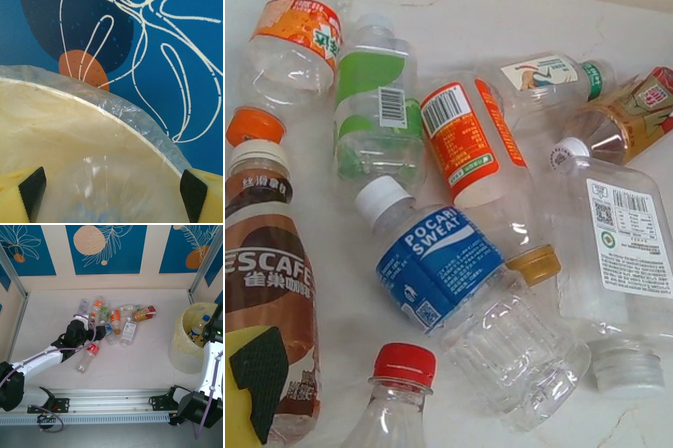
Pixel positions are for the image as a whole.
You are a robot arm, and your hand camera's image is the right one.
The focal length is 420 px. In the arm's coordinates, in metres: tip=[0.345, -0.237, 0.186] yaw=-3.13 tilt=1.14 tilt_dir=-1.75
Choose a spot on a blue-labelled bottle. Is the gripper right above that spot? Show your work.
Blue-labelled bottle: pixel (438, 260)
Going straight down, the gripper lands at: (383, 430)
Offset right in the picture ≈ 0.013 m
Offset up in the picture ≈ 0.076 m
Picture right, in the arm's axes = (cos(yaw), sin(yaw)) = (cos(-3.13), sin(-3.13)) = (-1.000, -0.012)
Picture up, in the arm's axes = (-sin(yaw), cos(yaw)) = (0.012, -1.000)
Move = offset right * picture right + offset up * picture up = 0.013 * (-1.000, -0.012) + 0.076 * (0.012, -1.000) = (-0.012, -0.076) m
Goal = tip + move = (0.345, -0.237) + (-0.012, -0.076) = (0.333, -0.313) m
Length of the move = sqrt((-0.012)^2 + (-0.076)^2) = 0.077 m
Lined up (within 0.02 m)? 0.077 >= 0.02, so no
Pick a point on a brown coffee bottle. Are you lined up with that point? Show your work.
Brown coffee bottle: pixel (250, 276)
Going straight down, the gripper lands at: (383, 430)
Offset right in the picture ≈ -0.071 m
Offset up in the picture ≈ 0.054 m
Picture right, in the arm's axes = (cos(yaw), sin(yaw)) = (cos(-3.13), sin(-3.13)) = (-1.000, -0.012)
Picture up, in the arm's axes = (-sin(yaw), cos(yaw)) = (0.012, -1.000)
Move = offset right * picture right + offset up * picture up = -0.071 * (-1.000, -0.012) + 0.054 * (0.012, -1.000) = (0.072, -0.053) m
Goal = tip + move = (0.345, -0.237) + (0.072, -0.053) = (0.417, -0.290) m
Length of the move = sqrt(0.072^2 + (-0.053)^2) = 0.089 m
Lined up (within 0.02 m)? 0.089 >= 0.02, so no
